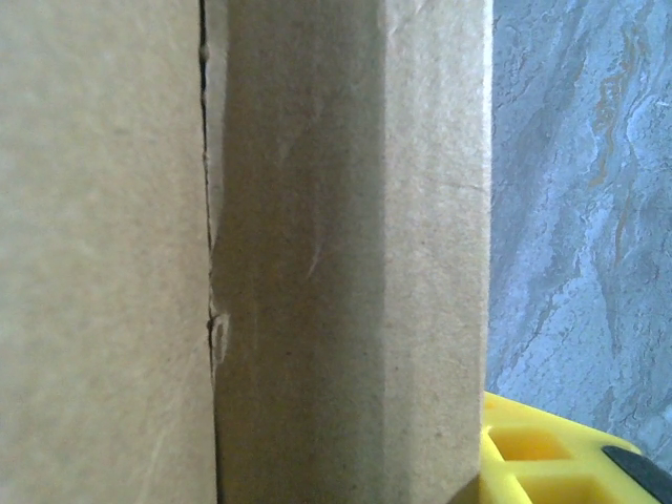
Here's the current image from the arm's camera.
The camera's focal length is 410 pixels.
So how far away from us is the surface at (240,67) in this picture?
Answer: 0.06 m.
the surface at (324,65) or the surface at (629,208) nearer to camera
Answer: The surface at (324,65).
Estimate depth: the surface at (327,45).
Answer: 0.06 m.
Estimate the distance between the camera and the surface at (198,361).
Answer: 0.06 m.
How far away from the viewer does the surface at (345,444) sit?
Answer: 0.06 m.
